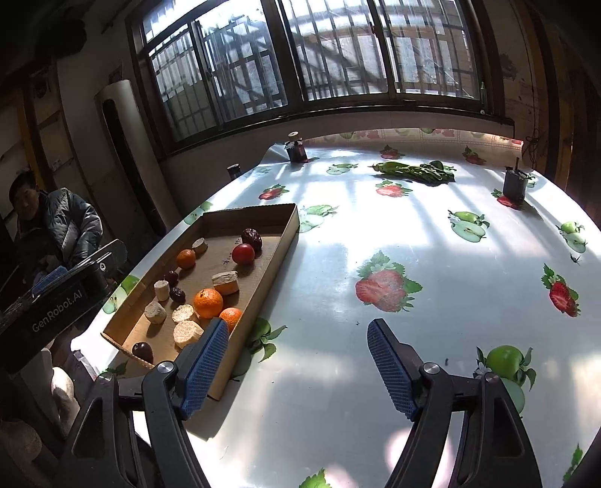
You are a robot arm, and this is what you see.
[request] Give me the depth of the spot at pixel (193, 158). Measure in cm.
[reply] 162.8 cm from the camera.
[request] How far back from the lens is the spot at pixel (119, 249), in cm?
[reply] Close to 13.2 cm.
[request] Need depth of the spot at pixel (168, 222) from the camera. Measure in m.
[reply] It's 1.796 m away.
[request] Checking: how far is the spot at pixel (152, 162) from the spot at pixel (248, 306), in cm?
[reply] Roughly 199.1 cm.
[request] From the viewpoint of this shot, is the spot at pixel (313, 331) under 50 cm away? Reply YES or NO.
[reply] YES.
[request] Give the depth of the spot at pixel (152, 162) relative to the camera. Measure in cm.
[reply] Looks like 155.8 cm.
